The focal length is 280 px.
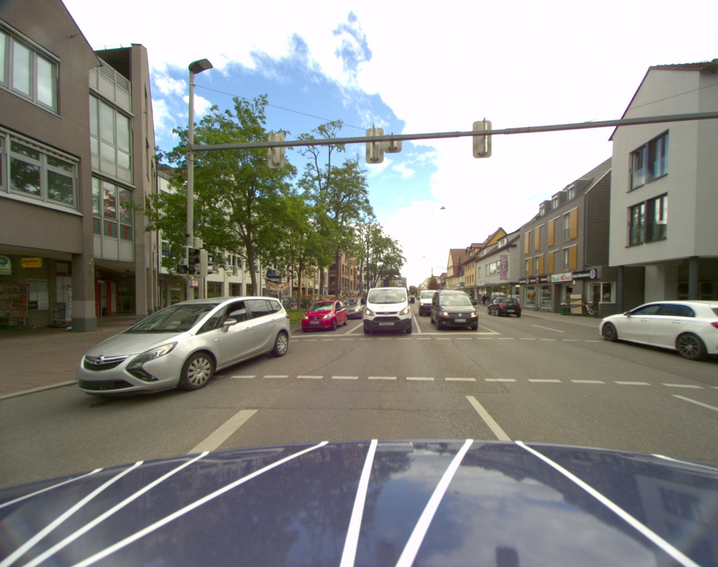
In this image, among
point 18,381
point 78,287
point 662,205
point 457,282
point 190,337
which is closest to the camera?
point 190,337

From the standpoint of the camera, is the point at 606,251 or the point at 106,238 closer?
the point at 106,238

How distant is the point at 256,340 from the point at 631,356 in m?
10.1

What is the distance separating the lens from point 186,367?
4849 mm

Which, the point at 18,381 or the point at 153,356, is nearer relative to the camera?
the point at 153,356

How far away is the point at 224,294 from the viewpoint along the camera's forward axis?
29.5 meters

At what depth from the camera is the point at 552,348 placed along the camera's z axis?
8.37 meters

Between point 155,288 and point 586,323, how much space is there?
98.8 feet

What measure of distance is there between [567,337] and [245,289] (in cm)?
3086

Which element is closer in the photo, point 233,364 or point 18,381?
point 233,364

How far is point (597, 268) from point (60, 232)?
2983cm

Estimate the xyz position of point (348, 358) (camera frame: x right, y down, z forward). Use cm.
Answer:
(-25, 204, 755)

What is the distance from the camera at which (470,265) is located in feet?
191

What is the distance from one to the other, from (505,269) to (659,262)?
21980 millimetres

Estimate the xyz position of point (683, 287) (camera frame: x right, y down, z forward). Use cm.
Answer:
(1981, 24, 1596)

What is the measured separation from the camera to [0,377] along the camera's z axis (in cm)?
666

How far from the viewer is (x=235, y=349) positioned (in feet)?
19.5

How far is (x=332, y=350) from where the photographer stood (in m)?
8.98

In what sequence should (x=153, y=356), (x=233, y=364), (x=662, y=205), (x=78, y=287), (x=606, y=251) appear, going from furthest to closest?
(x=606, y=251) → (x=662, y=205) → (x=78, y=287) → (x=233, y=364) → (x=153, y=356)

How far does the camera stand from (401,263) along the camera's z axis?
6023 cm

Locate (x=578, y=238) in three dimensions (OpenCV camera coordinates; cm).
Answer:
(1667, -335, 2050)

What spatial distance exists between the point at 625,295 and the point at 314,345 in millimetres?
19267

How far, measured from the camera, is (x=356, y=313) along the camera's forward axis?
64.8 ft
